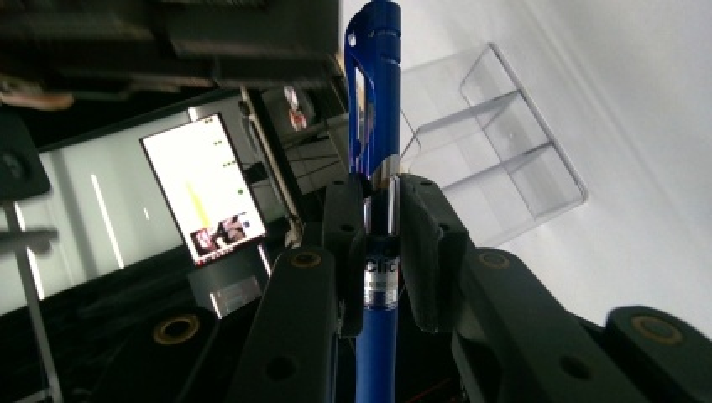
distance camera pixel (457, 193)
A. 220 mm B. 134 mm
=> A
distance camera pixel (652, 195)
A. 734 mm B. 188 mm C. 1451 mm D. 371 mm
=> B
distance camera pixel (376, 319)
A. 102 mm B. 173 mm
=> A
distance camera pixel (382, 104)
A. 45 mm B. 29 mm C. 68 mm D. 103 mm
=> D
distance camera pixel (622, 44)
A. 172 mm B. 260 mm C. 392 mm D. 592 mm
=> A
distance camera pixel (445, 91)
A. 108 mm B. 232 mm
=> B
